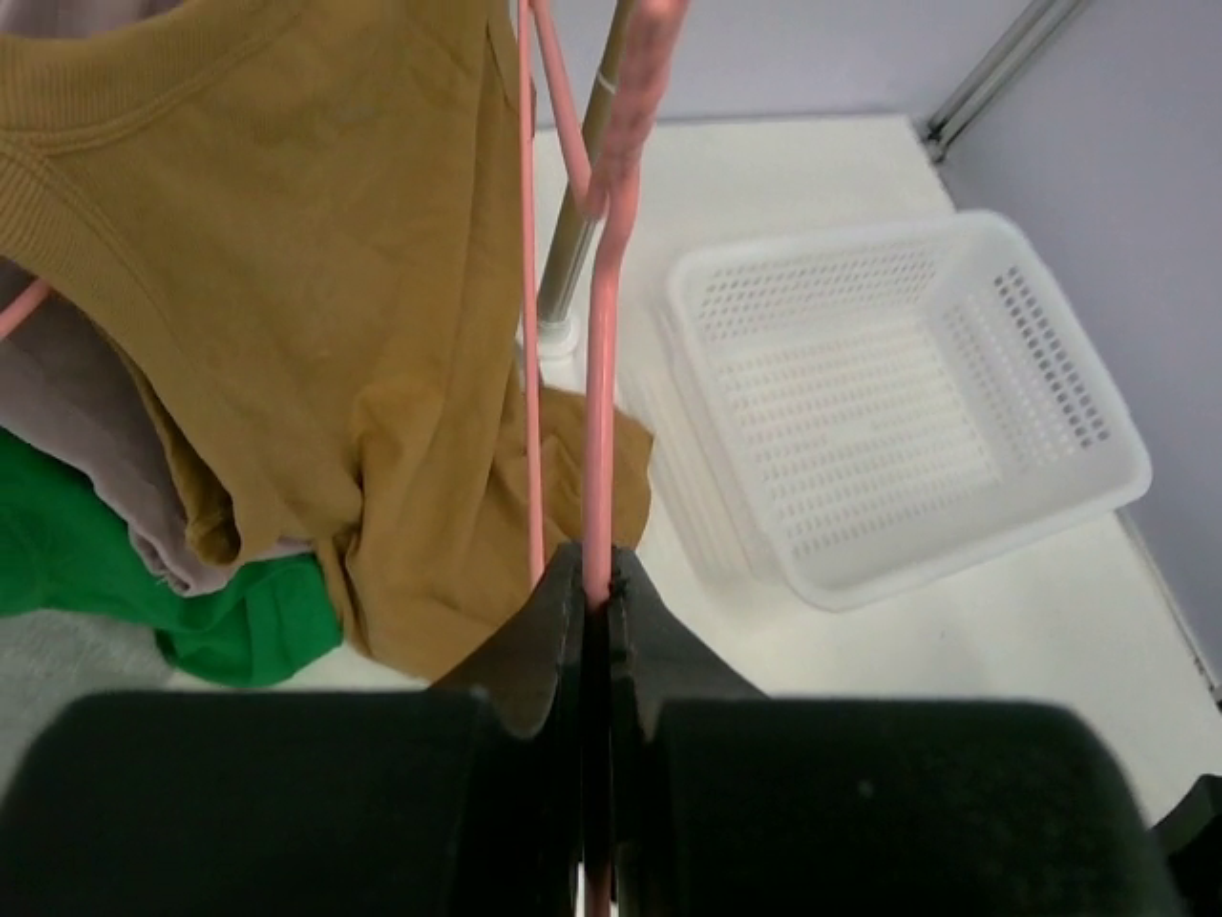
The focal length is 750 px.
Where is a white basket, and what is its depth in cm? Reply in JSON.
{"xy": [902, 400], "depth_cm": 65.7}
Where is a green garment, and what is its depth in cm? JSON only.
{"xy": [249, 635], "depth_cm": 42.7}
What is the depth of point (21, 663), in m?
0.391
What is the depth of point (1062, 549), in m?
0.651
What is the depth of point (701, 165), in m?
0.700
